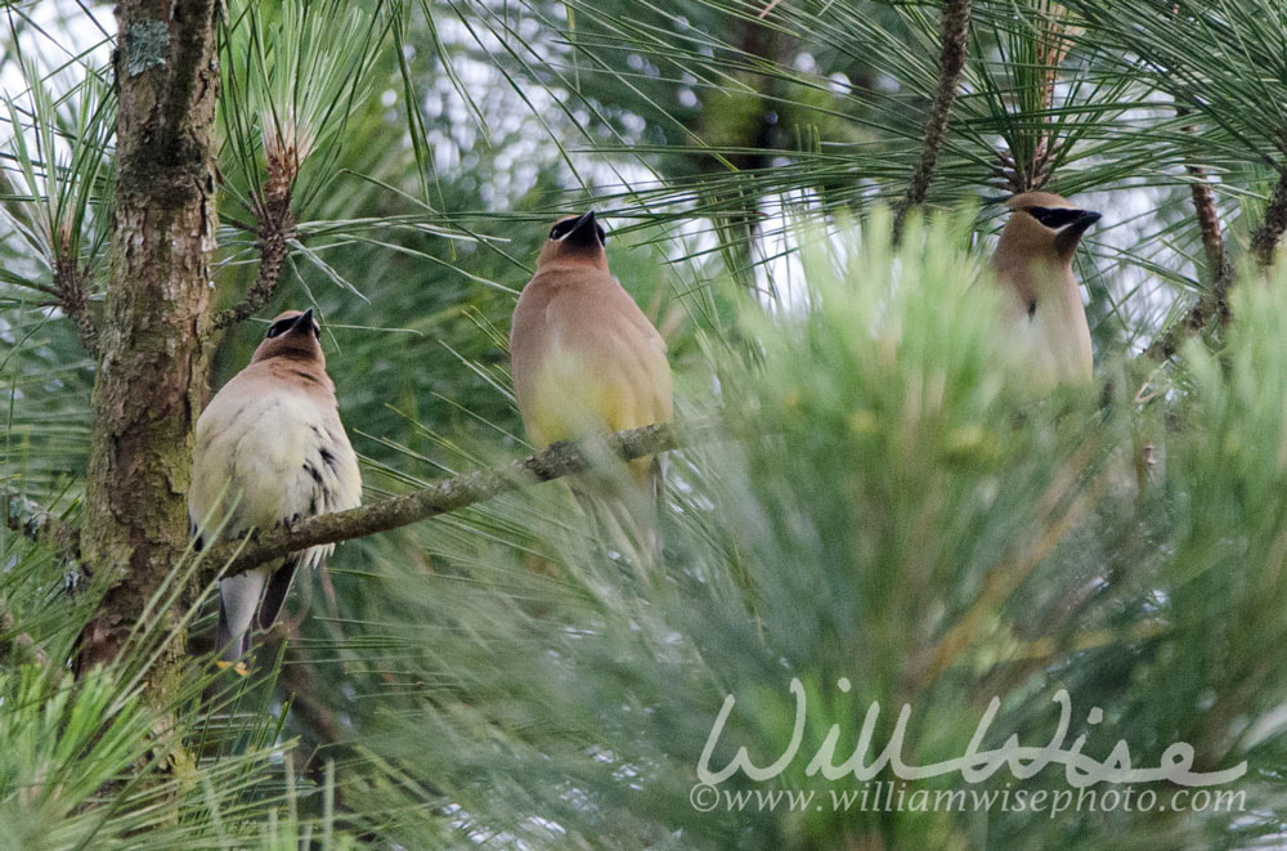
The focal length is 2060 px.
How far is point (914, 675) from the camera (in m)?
0.506
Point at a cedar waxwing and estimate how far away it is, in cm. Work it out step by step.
Location: (270, 467)
Endpoints: (240, 671), (296, 310)
Span in the image = sqrt((296 - 240)^2 + (671 - 310)^2) = 365 px
Actual span ≈ 16.7 cm
Distance from the camera = focal length * actual span / span in the image = 2060 * 16.7 / 365 = 94.3 cm
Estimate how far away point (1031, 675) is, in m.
0.507
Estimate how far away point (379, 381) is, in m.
1.013
